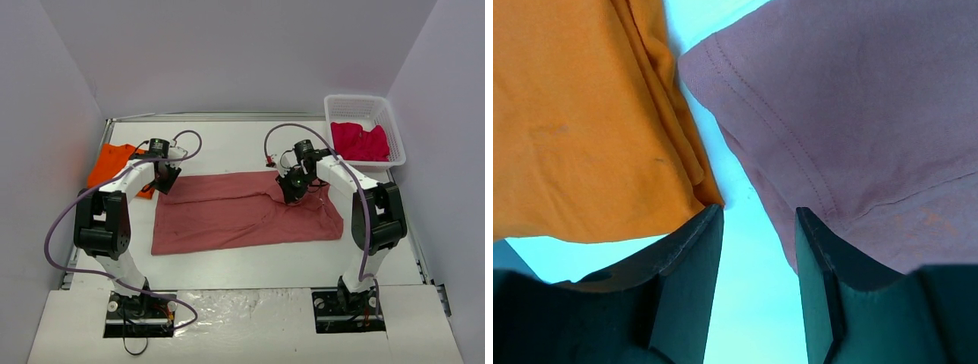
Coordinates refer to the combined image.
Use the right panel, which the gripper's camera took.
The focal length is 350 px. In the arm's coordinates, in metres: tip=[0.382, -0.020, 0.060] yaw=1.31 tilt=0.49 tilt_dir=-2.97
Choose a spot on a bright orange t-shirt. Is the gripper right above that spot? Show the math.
Bright orange t-shirt: at (572, 89)
Where the gripper would land: (778, 172)
Error right in the image ≈ -0.099 m
Error up in the image ≈ 0.045 m
Image right, in the arm's axes = (cos(yaw), sin(yaw)) = (cos(1.31), sin(1.31)) = (0.258, 0.966)
Image up, in the arm's axes = (-sin(yaw), cos(yaw)) = (-0.966, 0.258)
Move = error right × image right + error up × image up = -0.099 × (0.258, 0.966) + 0.045 × (-0.966, 0.258) = (-0.069, -0.084) m
New position = tip + move = (0.382, -0.020) + (-0.069, -0.084) = (0.313, -0.104) m
Length of the move = √((-0.069)² + (-0.084)²) = 0.109 m
Lined up (within 0.02 m)? 0.109 ≥ 0.02, so no
